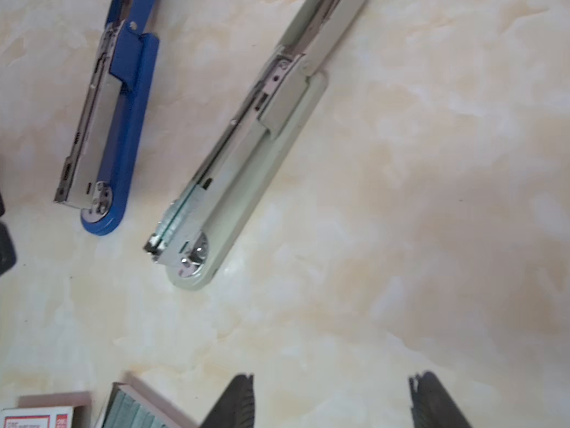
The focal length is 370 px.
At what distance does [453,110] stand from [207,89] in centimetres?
17.5

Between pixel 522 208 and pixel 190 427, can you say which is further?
pixel 190 427

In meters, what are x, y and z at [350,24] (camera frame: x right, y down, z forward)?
(0.044, -0.117, 0.231)

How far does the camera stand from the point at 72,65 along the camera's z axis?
13.93 inches

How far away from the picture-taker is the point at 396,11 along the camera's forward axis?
0.217 metres

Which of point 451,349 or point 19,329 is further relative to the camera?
point 19,329

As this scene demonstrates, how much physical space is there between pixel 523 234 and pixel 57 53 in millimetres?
417

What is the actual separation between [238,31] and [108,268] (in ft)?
0.606

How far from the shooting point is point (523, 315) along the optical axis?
0.158 metres

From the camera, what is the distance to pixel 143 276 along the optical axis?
26.3cm

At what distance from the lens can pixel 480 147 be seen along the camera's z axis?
17.9 cm

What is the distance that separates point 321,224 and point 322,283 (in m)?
0.031

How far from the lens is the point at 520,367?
6.12 inches

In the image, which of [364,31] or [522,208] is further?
[364,31]

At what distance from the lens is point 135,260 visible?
0.269 meters

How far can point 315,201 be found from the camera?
8.52 inches

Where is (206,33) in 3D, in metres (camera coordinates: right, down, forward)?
(-0.060, -0.132, 0.287)
